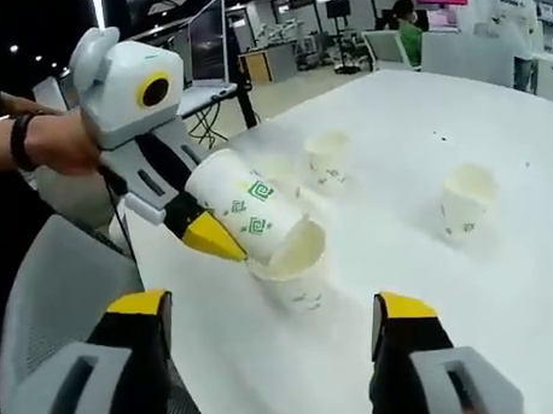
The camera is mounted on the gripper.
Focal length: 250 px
Operator: Along the viewing direction, how far away is the white paper cup at (326, 151)?
Robot: Around 36.6 cm.
Operator: Estimate the actual length of the white paper cup at (326, 151).
Robot: Around 9.7 cm, longest side.
